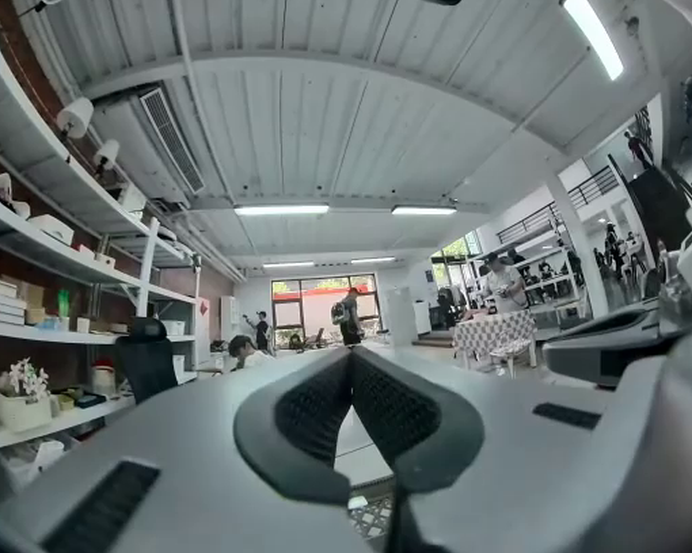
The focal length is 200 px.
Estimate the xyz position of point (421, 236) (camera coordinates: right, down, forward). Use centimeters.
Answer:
(194.1, -100.7, 498.8)

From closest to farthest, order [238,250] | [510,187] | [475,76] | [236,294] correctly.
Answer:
[475,76]
[510,187]
[238,250]
[236,294]

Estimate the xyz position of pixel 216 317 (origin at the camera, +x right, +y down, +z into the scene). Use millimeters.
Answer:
(-3218, 1098, 4650)

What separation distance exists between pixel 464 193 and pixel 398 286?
3.096 m

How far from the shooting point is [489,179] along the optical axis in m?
2.800

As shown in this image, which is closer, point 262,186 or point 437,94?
point 437,94

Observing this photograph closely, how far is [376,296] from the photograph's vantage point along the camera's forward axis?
5509 mm

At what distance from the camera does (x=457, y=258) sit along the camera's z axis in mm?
5334

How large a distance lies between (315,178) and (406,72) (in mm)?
1700

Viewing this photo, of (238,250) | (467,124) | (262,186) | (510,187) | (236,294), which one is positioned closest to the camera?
(467,124)

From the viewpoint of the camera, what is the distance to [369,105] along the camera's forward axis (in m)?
1.542

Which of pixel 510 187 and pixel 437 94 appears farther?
pixel 510 187

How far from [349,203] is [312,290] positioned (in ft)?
9.731

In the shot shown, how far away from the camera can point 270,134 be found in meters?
1.743

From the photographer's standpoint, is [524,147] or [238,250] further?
[238,250]

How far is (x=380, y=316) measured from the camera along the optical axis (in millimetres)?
5442

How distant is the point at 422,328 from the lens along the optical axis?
19.805 ft

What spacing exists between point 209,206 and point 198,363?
84.53 inches

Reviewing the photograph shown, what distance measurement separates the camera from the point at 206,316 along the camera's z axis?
2.632 meters

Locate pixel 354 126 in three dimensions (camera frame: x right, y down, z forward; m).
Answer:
(0.089, -1.559, 1.790)

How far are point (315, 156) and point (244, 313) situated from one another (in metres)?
4.536

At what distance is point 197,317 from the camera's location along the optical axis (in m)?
2.300

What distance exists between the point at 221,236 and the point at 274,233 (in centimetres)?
111.5
